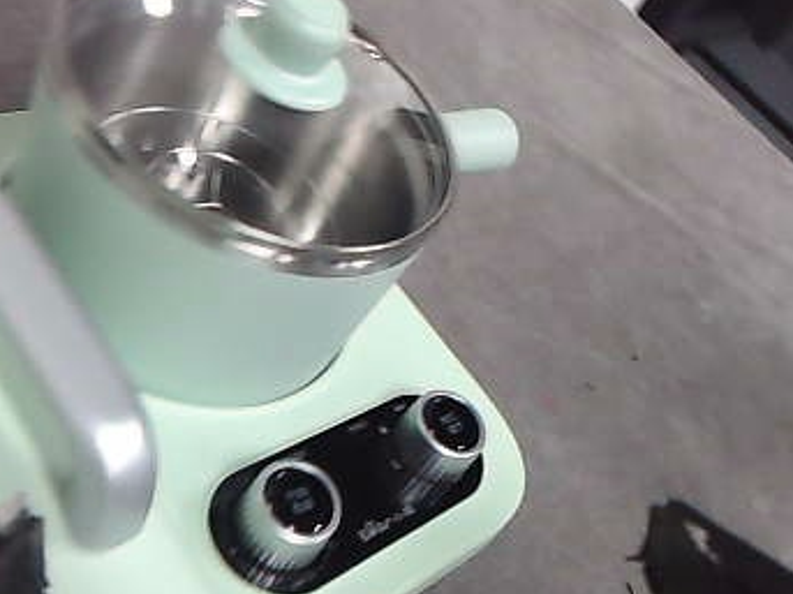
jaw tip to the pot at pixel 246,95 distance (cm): 28.8
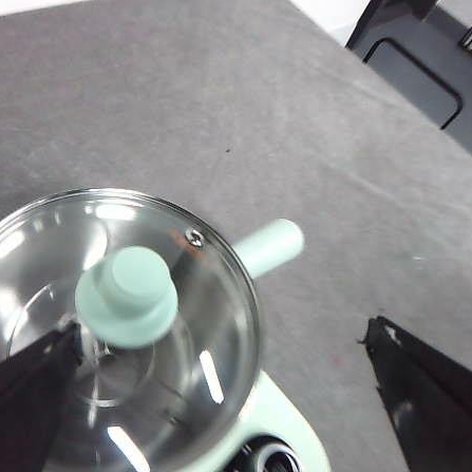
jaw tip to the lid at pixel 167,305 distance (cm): 11.6
